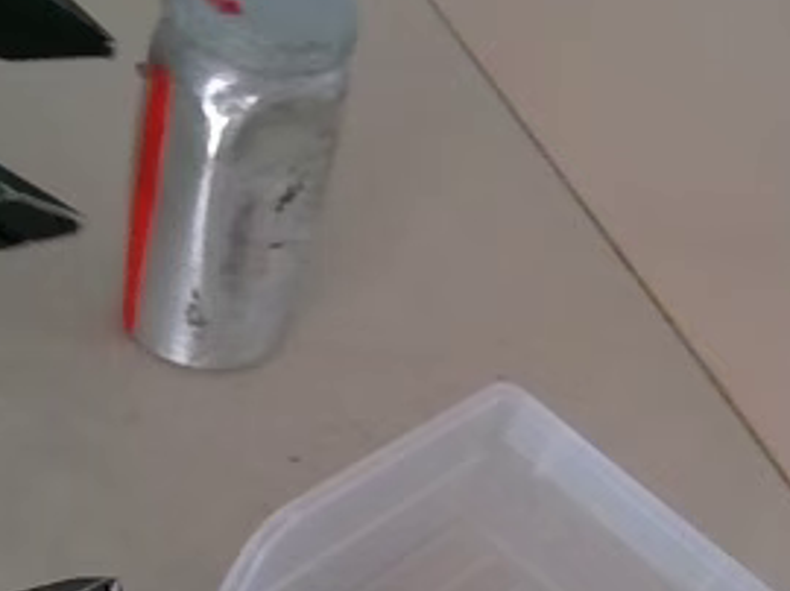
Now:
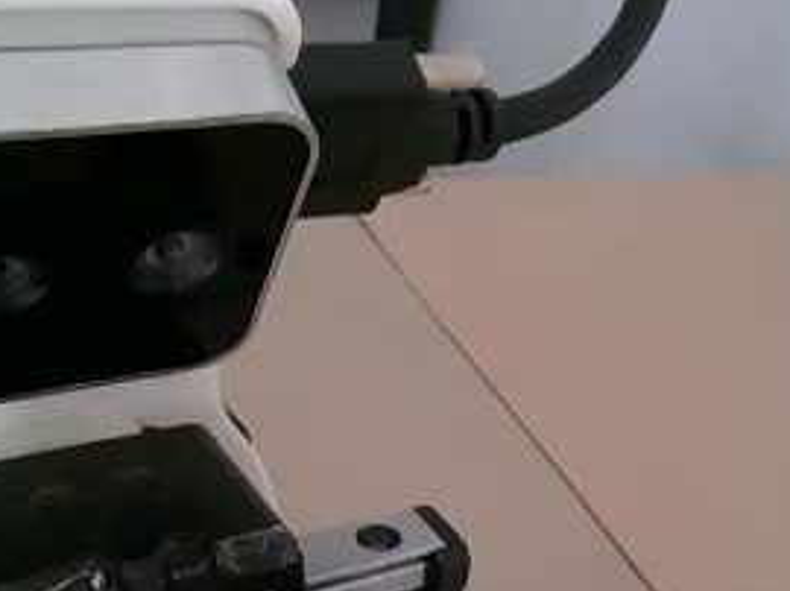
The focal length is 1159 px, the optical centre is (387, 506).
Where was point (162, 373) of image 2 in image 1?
out of view
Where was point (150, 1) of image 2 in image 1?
out of view
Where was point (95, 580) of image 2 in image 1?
on the gripper
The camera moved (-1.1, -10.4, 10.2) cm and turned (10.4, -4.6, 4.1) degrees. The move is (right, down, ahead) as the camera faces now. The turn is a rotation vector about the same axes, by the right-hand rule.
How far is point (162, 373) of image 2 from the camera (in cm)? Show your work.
Match in image 1: out of view, so can't triangulate
Depth by eye ≈ 13.8 cm
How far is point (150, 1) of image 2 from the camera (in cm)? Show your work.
Match in image 1: out of view, so can't triangulate
Depth by eye ≈ 10.1 cm
